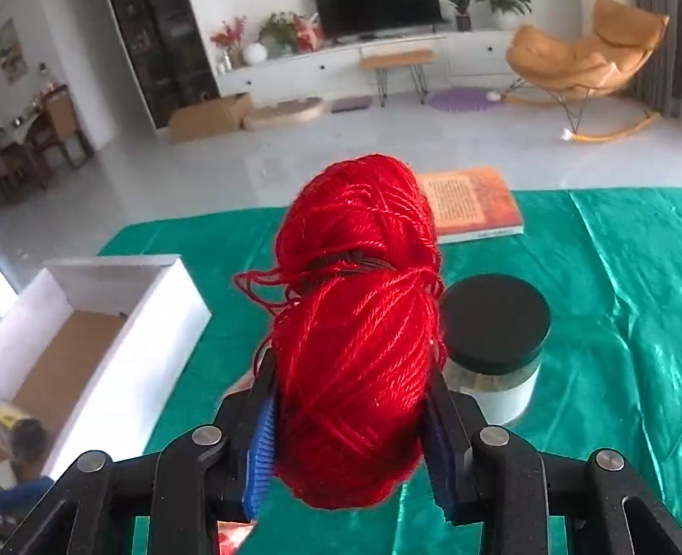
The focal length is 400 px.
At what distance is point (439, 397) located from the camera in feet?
0.304

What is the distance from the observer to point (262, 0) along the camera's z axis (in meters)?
2.377

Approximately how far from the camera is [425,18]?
2.245 metres

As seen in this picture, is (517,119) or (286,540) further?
(517,119)

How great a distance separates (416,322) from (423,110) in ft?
7.846

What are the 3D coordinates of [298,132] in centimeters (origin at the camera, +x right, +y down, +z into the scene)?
(-27.1, -91.9, 238.9)

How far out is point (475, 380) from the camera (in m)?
0.247

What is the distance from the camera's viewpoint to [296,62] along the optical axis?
2.525 metres

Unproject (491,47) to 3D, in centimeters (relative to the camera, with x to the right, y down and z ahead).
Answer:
(99.1, -150.6, 216.0)

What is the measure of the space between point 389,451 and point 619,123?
2283 mm

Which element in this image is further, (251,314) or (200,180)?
(200,180)

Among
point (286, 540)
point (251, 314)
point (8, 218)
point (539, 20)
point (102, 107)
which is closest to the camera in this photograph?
point (286, 540)

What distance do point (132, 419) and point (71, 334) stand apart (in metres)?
0.291

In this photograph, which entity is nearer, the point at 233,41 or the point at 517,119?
the point at 517,119

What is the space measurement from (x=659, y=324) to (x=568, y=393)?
143 millimetres

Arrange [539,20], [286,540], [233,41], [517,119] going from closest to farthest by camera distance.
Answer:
[286,540], [517,119], [539,20], [233,41]

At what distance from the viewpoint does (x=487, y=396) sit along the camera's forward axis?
0.256 meters

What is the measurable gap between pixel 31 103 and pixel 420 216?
506.9 centimetres

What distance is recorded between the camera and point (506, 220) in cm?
46.9

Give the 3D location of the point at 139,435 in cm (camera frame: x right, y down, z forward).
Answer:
(-20.9, 16.6, 35.2)

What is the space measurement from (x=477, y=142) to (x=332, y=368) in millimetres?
1916

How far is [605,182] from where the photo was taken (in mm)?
1301

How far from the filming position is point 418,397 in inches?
3.81
